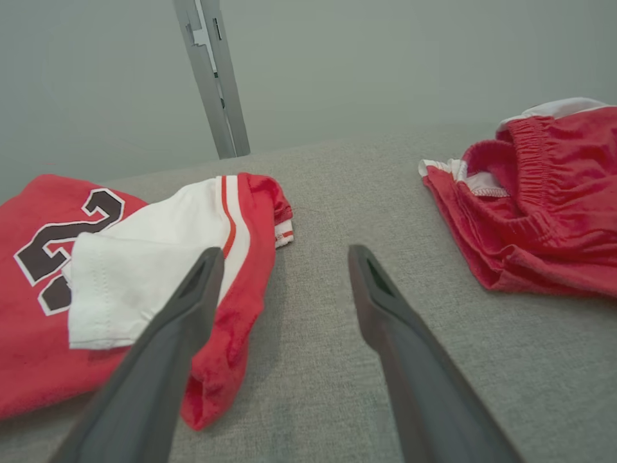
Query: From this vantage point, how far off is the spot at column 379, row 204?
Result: about 0.275 m
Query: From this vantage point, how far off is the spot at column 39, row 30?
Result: about 0.493 m
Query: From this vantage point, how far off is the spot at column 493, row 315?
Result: about 0.188 m
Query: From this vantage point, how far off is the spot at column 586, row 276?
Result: about 0.181 m
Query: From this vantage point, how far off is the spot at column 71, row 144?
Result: about 0.617 m
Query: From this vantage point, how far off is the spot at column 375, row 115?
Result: about 0.704 m
